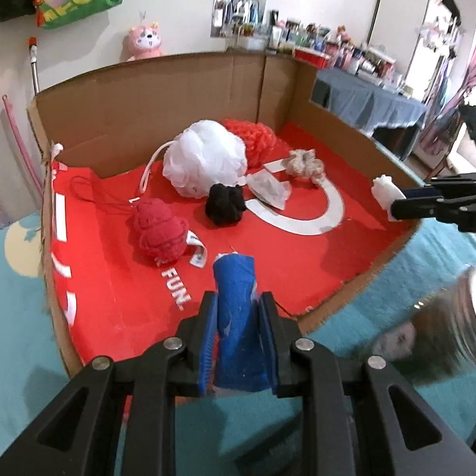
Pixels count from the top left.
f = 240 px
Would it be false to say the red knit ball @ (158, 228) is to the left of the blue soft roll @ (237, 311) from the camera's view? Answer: No
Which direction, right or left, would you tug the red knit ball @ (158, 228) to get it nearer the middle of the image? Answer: Right
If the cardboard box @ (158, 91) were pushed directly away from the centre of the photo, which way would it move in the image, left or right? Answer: Left
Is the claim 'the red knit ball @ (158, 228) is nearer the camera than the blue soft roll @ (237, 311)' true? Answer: No
